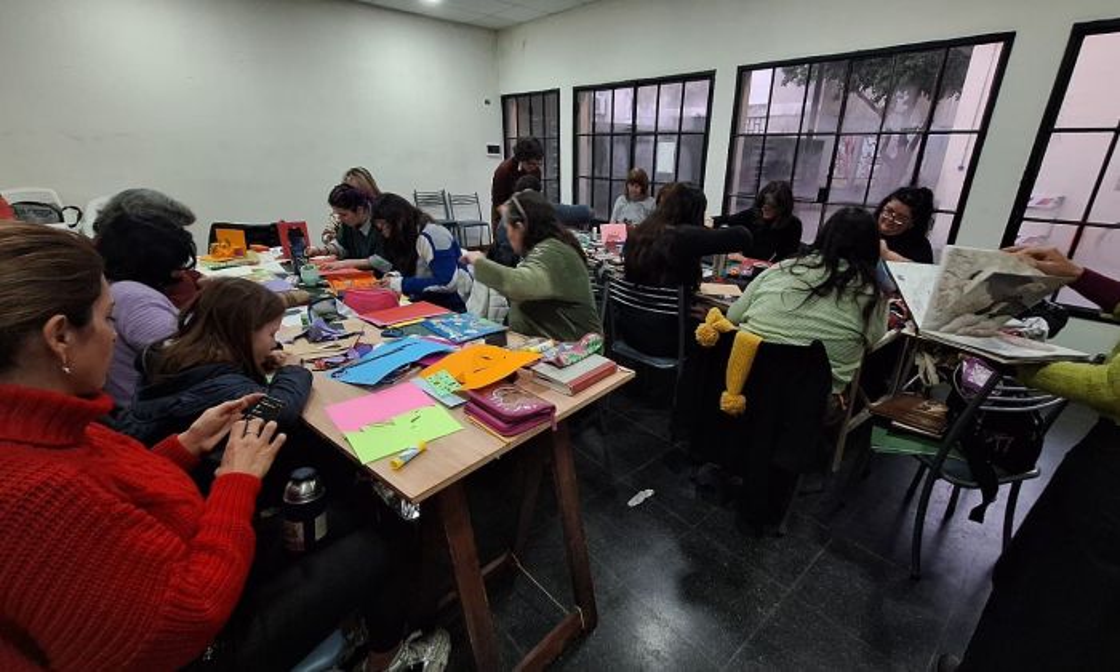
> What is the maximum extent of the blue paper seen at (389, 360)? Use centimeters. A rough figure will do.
approx. 35 centimeters
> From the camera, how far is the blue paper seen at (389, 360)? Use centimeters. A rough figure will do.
approx. 161 centimeters
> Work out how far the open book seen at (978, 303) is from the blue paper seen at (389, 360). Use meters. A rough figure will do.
approx. 1.57 meters
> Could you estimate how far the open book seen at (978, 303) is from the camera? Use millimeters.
approx. 1383 millimeters
